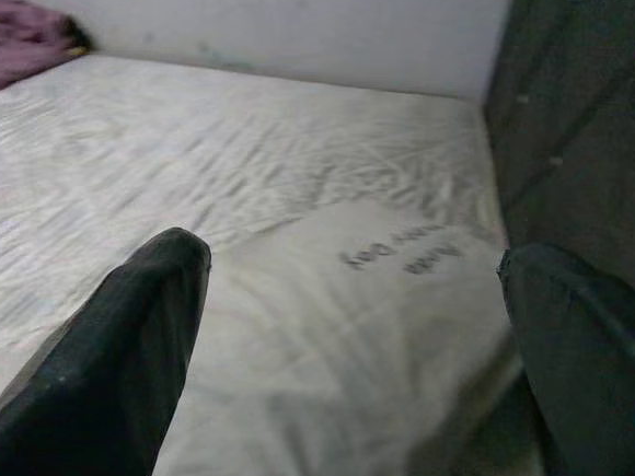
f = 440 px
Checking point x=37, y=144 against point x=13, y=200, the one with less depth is point x=13, y=200.
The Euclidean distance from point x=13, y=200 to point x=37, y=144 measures 223 millimeters.
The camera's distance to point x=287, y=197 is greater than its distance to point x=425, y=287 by 405 millimeters.
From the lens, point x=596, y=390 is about 70 millimeters away.
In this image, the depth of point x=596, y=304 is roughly 71 millimeters.
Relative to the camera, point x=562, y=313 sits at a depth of 79 millimeters.
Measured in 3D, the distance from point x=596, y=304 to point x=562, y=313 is 8 millimeters.
